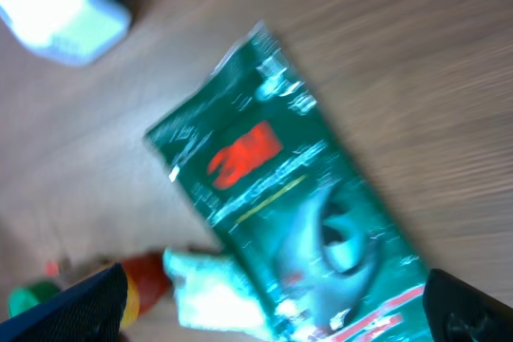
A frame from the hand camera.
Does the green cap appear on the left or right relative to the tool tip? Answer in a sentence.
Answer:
Aligning the TCP with the green cap requires a shift to the left.
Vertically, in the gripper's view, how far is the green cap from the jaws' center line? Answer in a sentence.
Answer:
In the tool frame, the up-or-down offset from the tool line to the green cap is 6.7 inches down.
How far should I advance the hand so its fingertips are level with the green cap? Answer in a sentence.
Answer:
The remaining forward travel before the fingers are even with the green cap is 6.0 inches.
